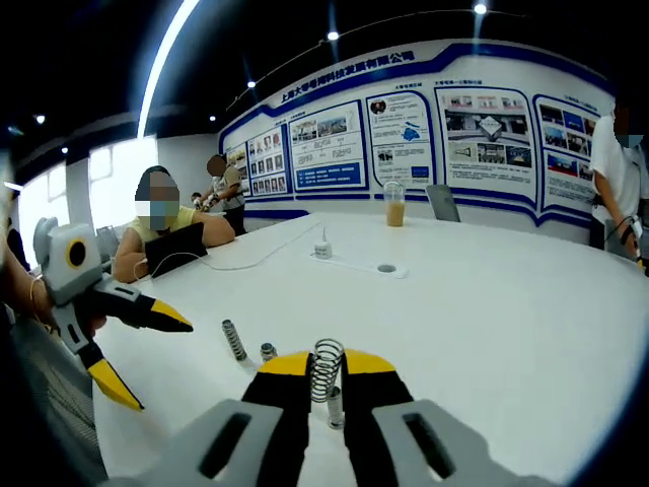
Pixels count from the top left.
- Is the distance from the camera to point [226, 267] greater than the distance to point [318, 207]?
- No
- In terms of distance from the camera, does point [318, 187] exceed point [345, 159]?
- Yes
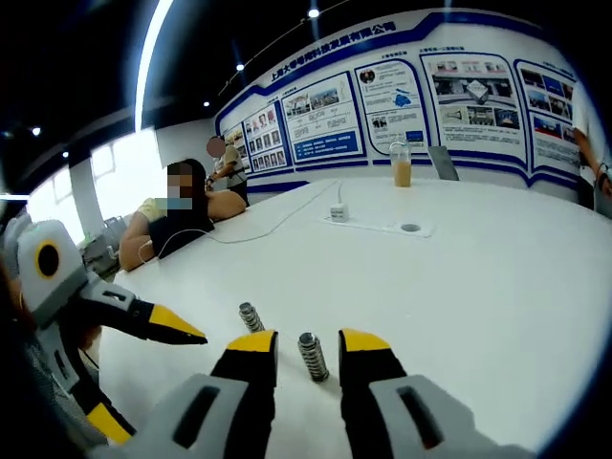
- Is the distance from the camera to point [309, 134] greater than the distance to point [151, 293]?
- Yes
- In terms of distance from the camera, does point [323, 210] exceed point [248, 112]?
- No
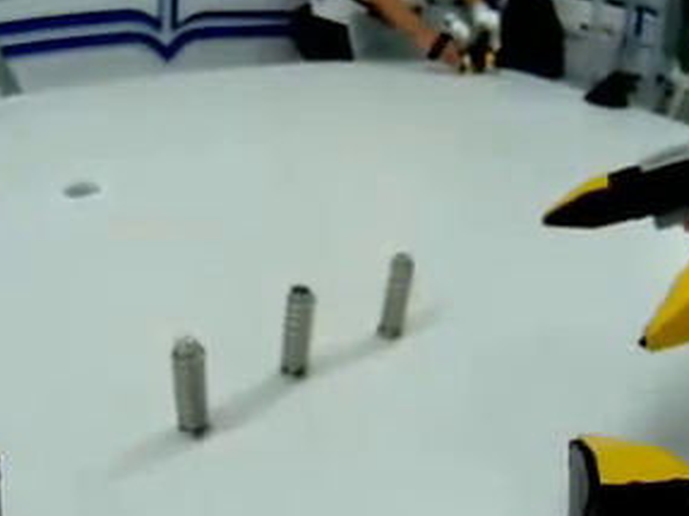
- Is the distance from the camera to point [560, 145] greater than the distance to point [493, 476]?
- Yes
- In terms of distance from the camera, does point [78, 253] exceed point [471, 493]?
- Yes
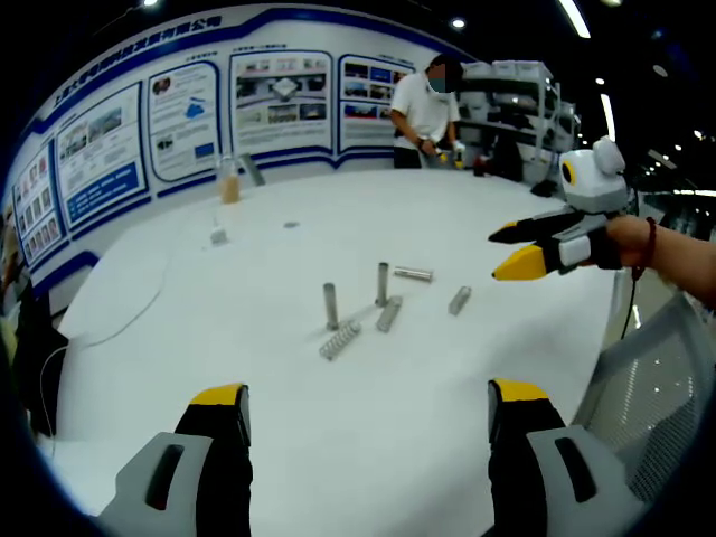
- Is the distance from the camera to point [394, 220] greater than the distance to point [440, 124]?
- No
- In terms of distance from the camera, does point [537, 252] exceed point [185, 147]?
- No
